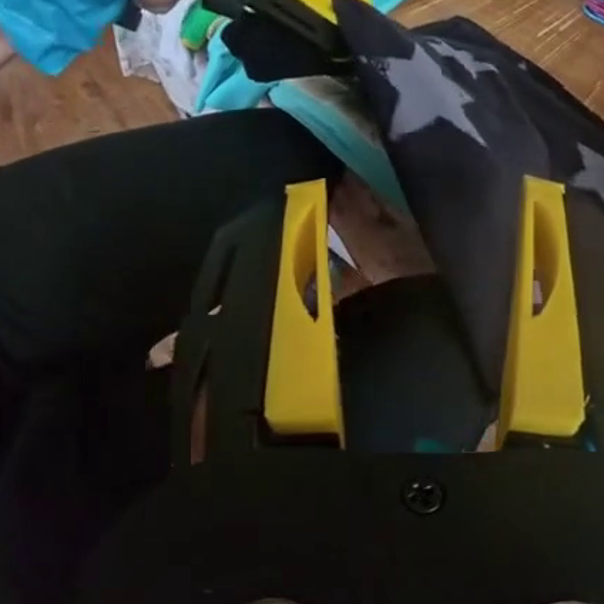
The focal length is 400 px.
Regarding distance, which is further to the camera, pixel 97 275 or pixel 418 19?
pixel 418 19

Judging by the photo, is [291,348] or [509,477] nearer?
[509,477]

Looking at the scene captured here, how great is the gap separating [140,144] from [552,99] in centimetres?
40.5

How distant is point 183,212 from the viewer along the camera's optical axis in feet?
1.076

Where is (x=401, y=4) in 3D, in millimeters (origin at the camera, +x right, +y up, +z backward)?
(118, 407, -437)

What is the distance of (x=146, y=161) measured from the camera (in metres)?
0.324

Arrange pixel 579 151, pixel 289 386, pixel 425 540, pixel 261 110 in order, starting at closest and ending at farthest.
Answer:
pixel 425 540 < pixel 289 386 < pixel 579 151 < pixel 261 110

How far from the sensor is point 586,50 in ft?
1.241

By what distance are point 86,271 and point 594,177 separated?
43.9 cm

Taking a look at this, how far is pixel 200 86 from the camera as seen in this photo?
0.439 meters

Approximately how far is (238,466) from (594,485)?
0.168ft

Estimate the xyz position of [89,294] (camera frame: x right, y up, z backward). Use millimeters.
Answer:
(-166, -3, -302)

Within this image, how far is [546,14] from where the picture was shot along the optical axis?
413 millimetres

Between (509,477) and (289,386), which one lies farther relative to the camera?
(289,386)

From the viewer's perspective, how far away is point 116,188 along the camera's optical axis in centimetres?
31.2

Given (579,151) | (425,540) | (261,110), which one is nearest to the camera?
(425,540)

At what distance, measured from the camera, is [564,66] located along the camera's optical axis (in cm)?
37.1

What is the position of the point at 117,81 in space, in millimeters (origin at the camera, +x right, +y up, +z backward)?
(-797, 798, -1399)

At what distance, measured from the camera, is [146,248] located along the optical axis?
31.9 cm

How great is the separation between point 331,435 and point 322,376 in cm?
1.1

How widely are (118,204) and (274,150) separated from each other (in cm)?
14.6

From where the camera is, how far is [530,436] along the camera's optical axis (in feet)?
0.196
